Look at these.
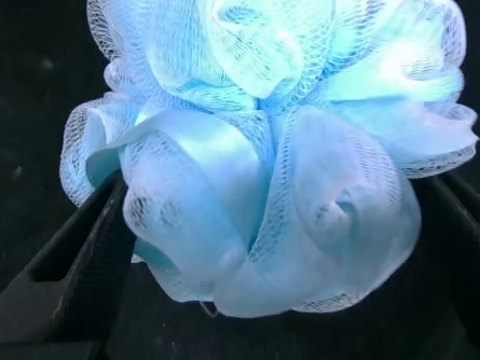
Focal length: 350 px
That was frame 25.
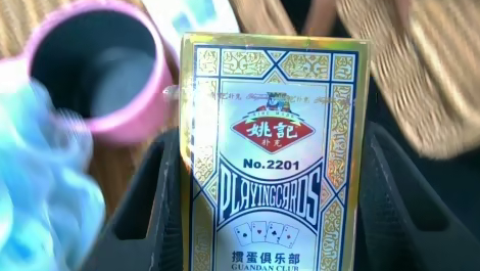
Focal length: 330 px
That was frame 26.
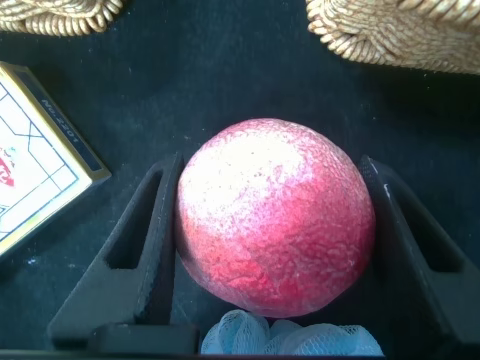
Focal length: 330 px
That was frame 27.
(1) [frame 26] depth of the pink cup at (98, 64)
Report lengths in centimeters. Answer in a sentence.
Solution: The scene depth at the pink cup at (98, 64) is 26.5 centimeters.
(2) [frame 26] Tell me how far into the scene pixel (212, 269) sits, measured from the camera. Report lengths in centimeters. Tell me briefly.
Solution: Pixel (212, 269) sits 10.2 centimeters from the camera.
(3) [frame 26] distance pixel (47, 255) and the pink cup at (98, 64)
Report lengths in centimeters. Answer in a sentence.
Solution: The actual distance between pixel (47, 255) and the pink cup at (98, 64) is close to 15.7 centimeters.
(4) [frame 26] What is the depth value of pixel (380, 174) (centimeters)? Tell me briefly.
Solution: Pixel (380, 174) lies at roughly 9.2 centimeters from the camera.
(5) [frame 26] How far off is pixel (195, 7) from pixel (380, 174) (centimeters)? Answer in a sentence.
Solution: The actual distance between pixel (380, 174) and pixel (195, 7) is close to 20.2 centimeters.
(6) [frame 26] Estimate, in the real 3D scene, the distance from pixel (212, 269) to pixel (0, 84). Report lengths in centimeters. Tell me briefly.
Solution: Pixel (212, 269) and pixel (0, 84) are 18.0 centimeters apart.
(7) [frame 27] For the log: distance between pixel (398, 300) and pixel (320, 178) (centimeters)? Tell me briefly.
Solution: As the crow flies, pixel (398, 300) to pixel (320, 178) is 4.1 centimeters.
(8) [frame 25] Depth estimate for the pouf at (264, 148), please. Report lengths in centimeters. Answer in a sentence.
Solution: The distance between the camera and the pouf at (264, 148) comes out to 8.2 centimeters.
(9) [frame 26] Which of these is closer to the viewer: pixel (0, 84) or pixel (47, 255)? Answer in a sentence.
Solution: Looking at pixel (0, 84) and pixel (47, 255), the camera sits closer to pixel (47, 255).
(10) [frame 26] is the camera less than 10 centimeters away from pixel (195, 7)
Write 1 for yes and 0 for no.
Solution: 0
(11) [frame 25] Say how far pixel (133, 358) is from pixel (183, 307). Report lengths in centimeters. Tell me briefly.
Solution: The straight-line distance between pixel (133, 358) and pixel (183, 307) is 3.1 centimeters.
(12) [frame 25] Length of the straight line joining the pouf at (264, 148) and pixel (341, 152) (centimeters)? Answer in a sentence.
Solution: The actual distance between the pouf at (264, 148) and pixel (341, 152) is close to 1.8 centimeters.
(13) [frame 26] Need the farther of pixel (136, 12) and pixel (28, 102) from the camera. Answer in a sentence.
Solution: Comparing pixel (136, 12) with pixel (28, 102), the object at greater depth is pixel (136, 12).
